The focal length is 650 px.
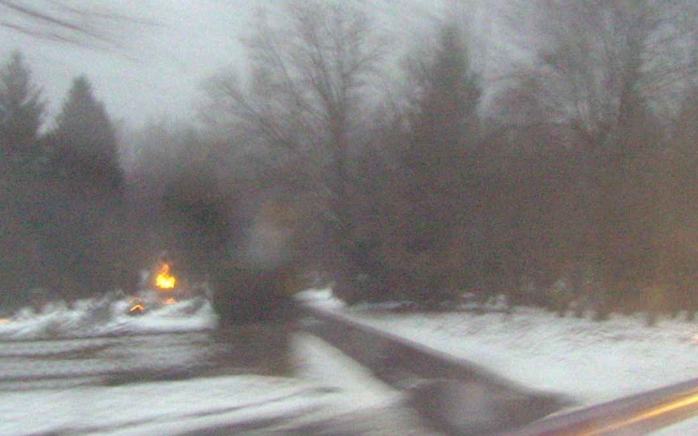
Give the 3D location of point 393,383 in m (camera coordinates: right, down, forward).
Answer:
(0.85, 3.06, 12.37)

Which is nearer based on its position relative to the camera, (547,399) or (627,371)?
(547,399)

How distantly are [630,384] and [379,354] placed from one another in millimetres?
5553

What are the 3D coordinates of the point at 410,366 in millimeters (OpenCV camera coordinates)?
(1353, 3138, 14164)

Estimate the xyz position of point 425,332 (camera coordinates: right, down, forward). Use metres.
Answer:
(2.57, 3.75, 22.05)

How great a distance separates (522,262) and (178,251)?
46.4 metres

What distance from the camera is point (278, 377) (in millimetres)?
11797

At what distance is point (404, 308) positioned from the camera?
34962 millimetres

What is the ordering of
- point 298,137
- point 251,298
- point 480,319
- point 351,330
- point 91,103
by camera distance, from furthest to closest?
point 480,319
point 351,330
point 251,298
point 298,137
point 91,103

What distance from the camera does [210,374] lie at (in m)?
11.5

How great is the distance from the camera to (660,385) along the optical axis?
13.1 metres

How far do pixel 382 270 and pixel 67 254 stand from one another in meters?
52.9

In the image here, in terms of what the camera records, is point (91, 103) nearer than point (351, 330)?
Yes

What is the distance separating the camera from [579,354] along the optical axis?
1642cm

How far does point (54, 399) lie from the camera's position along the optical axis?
33.7ft

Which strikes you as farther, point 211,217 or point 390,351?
point 211,217

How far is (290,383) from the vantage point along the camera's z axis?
11681 millimetres

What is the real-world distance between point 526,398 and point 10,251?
57680 mm

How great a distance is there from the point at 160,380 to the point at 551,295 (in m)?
30.5

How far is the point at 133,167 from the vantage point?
385 cm

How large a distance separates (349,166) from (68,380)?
27.8 metres

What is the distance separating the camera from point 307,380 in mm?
12084

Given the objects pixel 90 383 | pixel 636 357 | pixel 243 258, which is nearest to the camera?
pixel 90 383
